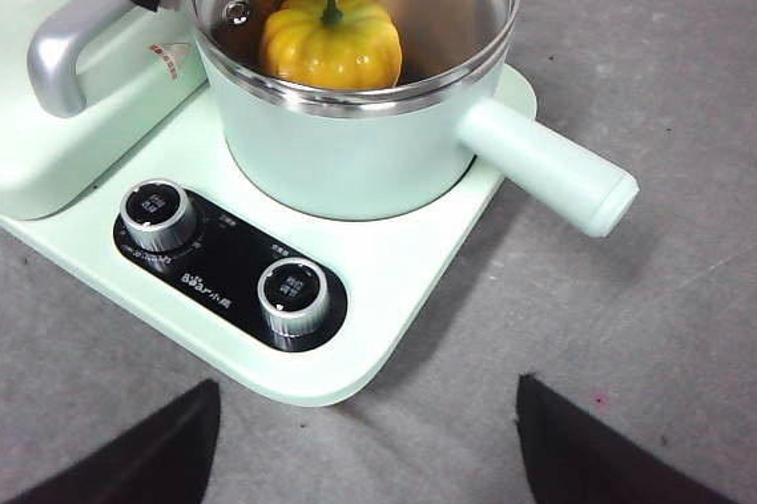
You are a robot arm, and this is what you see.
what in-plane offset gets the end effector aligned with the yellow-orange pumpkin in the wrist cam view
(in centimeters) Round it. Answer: left by 2 and up by 6
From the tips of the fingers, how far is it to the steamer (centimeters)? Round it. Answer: 16
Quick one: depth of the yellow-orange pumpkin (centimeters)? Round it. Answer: 32
